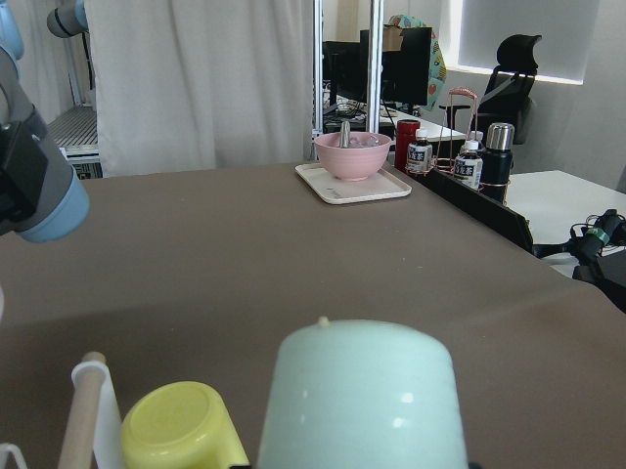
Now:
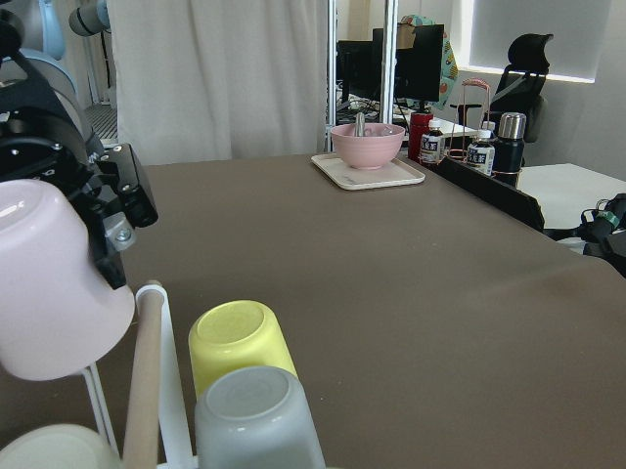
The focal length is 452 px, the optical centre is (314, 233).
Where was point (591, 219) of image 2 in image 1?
[580, 234]
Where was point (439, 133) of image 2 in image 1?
[426, 143]
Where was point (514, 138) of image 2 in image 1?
[503, 149]
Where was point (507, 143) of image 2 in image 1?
[495, 154]
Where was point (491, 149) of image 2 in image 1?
[479, 161]
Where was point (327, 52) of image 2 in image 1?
[313, 55]
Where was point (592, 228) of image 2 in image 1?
[581, 244]
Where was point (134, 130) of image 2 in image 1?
[114, 136]
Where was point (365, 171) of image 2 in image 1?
[350, 182]
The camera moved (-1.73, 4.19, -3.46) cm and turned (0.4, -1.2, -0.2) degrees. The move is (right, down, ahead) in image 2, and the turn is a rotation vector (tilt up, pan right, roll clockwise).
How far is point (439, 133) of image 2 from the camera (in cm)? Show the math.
In image 1: (426, 143)
Lens distortion: small
Without the rotation = (426, 143) rotated by (-0.4, 1.2, 0.2) degrees = (436, 146)
Parallax in y = 146 - 133 = 13 px
Pixels from centre = 146 - 233 = -87 px
Depth = (focal length * move down - pixels from centre * move ahead) / parallax = (452 * 4.19 - (-87) * (-3.46)) / 13 = (1893.88 - 301.02) / 13 = 1592.86 / 13 = 122.5 cm
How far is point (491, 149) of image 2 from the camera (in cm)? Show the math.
In image 1: (479, 161)
Lens distortion: small
Without the rotation = (479, 161) rotated by (-0.4, 1.2, 0.2) degrees = (490, 164)
Parallax in y = 164 - 149 = 15 px
Pixels from centre = 164 - 233 = -69 px
Depth = (focal length * move down - pixels from centre * move ahead) / parallax = (452 * 4.19 - (-69) * (-3.46)) / 15 = (1893.88 - 238.74) / 15 = 1655.14 / 15 = 110.3 cm
